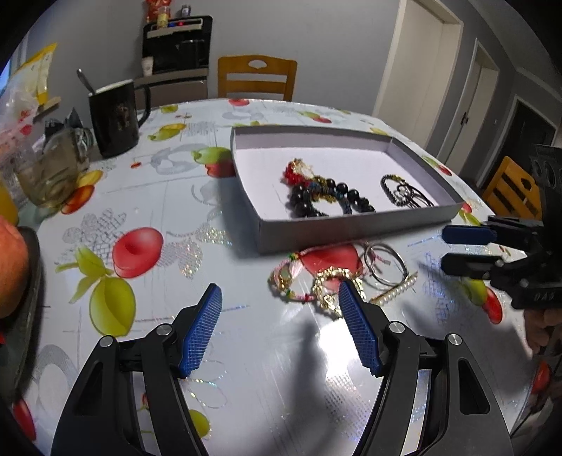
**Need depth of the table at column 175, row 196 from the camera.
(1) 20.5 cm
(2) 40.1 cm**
(1)

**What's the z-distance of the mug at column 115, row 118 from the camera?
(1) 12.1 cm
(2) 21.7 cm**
(2)

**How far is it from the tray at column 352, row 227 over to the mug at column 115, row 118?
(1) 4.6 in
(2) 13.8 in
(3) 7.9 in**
(2)

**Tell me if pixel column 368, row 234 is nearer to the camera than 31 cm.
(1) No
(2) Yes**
(2)

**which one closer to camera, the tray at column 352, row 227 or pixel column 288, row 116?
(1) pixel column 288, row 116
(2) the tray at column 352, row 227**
(2)

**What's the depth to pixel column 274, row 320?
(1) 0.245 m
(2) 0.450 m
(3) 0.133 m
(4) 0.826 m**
(3)

